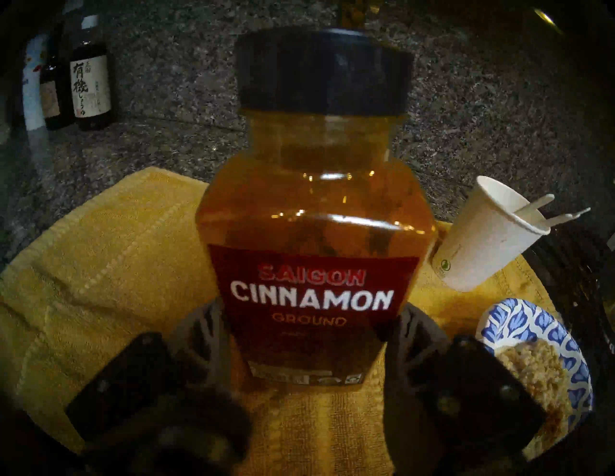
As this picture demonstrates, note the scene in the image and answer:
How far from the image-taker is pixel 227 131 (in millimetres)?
426

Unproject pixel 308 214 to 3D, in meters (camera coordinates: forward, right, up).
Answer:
(0.061, 0.001, 0.006)

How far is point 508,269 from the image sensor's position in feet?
0.96

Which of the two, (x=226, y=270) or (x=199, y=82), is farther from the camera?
(x=199, y=82)

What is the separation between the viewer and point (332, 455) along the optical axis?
11.7 centimetres

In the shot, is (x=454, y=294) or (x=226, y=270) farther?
(x=454, y=294)

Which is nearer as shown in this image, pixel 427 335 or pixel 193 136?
pixel 427 335

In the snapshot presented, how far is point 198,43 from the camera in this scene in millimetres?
328

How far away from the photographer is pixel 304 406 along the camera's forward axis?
0.445ft

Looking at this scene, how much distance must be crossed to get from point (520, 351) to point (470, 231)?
125 millimetres

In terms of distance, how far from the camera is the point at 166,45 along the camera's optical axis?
32.3 centimetres

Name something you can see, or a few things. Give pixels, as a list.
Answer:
- cinnamon jar (312,232)

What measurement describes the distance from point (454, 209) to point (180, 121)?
0.55 m

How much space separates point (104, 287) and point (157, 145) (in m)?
0.27

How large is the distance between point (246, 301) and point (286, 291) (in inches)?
0.66

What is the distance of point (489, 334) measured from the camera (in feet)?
0.50

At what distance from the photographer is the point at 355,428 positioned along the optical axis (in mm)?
131

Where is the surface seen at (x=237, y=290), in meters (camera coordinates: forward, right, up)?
(0.080, -0.024, -0.018)
